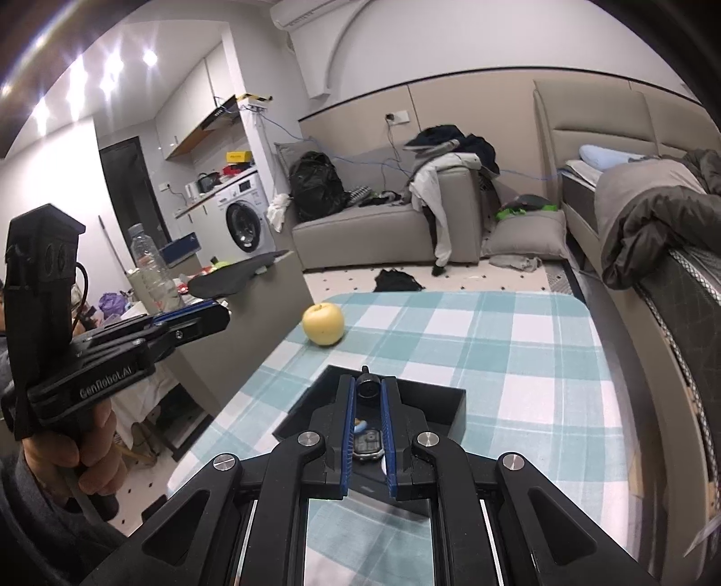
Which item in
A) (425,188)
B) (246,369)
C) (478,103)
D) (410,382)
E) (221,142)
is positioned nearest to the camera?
(410,382)

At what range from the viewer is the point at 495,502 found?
60 mm

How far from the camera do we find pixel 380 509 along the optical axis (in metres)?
0.234

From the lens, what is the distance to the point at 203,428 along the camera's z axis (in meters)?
0.848

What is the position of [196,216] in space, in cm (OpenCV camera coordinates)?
(-186.2, -103.7, 245.0)

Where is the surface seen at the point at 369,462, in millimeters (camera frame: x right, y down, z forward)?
(0, 172, 286)

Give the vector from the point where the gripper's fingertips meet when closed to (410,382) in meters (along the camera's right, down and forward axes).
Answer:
(0.043, 0.037, 0.158)

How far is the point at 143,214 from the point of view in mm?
2357

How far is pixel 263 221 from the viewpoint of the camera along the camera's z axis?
2.040m

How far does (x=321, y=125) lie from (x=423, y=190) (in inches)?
53.57

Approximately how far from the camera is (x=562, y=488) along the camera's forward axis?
18.7 cm

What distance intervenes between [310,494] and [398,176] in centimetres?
193.6

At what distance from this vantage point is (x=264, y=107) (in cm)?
159.3

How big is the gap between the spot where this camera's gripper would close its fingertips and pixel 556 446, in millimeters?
255

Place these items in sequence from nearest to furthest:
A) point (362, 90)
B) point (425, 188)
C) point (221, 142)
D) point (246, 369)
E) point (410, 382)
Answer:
point (410, 382) < point (246, 369) < point (425, 188) < point (362, 90) < point (221, 142)

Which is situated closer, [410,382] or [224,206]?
[410,382]

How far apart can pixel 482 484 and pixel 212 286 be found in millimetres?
607

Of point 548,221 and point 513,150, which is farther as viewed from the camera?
point 513,150

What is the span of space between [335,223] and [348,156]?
27.55 inches

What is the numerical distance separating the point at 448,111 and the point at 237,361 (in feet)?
6.402

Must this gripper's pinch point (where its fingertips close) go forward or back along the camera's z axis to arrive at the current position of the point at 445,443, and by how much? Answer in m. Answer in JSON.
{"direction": "back", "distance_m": 0.053}

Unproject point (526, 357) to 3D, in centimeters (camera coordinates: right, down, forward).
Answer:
(22.8, 6.5, 35.4)

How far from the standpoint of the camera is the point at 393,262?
156.4 cm

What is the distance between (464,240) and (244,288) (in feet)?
3.681

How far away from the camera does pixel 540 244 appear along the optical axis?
1159 mm

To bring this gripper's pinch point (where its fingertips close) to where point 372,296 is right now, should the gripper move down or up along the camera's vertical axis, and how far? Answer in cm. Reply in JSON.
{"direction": "up", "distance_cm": 7.3}

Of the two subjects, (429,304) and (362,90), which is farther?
(362,90)
